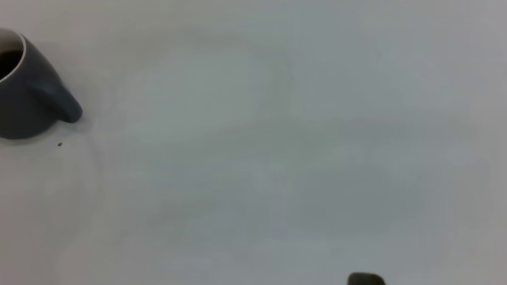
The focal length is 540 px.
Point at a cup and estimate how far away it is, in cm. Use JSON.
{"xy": [26, 95], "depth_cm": 51.4}
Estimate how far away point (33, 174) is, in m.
0.55
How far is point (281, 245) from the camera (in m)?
0.50
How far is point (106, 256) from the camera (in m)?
0.50
